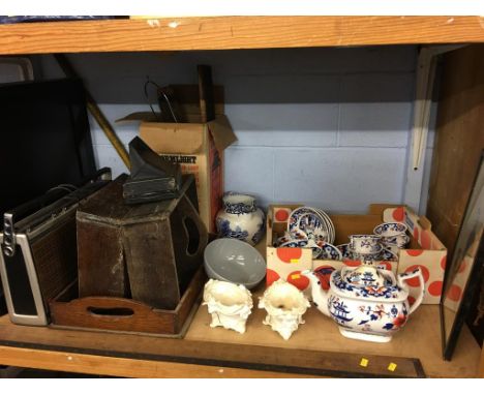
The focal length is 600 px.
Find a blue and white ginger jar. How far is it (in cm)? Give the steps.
Location: (241, 218)
Edges: (223, 195), (259, 241)
Size in pixels = sqrt((259 - 223)^2 + (241 - 195)^2) = 58 px
Real size: about 15.4 cm
Distance = focal length * real size / size in pixels = 600 * 15.4 / 58 = 159.3 cm
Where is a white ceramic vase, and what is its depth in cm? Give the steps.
Location: (283, 307)
Edges: (279, 279), (288, 339)
Size in pixels = sqrt((288 - 279)^2 + (339 - 279)^2) = 61 px
Real size: about 13.1 cm
Distance = focal length * real size / size in pixels = 600 * 13.1 / 61 = 128.9 cm
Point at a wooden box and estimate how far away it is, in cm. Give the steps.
Location: (125, 312)
Edges: (51, 314), (195, 310)
Size in pixels = sqrt((195 - 51)^2 + (314 - 310)^2) = 144 px
Real size: about 31.5 cm
Distance = focal length * real size / size in pixels = 600 * 31.5 / 144 = 131.2 cm
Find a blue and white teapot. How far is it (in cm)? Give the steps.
Location: (366, 301)
Edges: (311, 295), (418, 306)
Size in pixels = sqrt((418 - 311)^2 + (306 - 295)^2) = 108 px
Real size: about 21.9 cm
Distance = focal length * real size / size in pixels = 600 * 21.9 / 108 = 121.7 cm
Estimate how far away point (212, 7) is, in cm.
111.3
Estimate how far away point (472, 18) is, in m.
1.04
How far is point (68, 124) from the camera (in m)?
1.66
